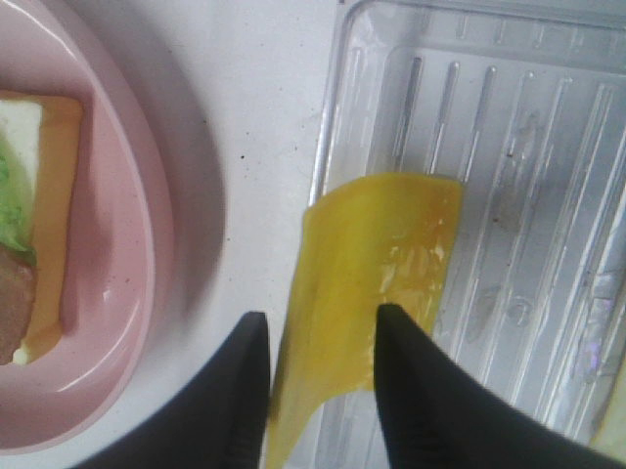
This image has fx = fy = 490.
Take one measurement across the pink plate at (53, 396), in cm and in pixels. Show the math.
Actual span ≈ 14.8 cm
Opposite edges: (86, 28), (86, 426)
Span in pixels = 426 − 28 = 398 px
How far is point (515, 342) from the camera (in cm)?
17.1
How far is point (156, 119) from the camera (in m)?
0.19
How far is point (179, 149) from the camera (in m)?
0.19
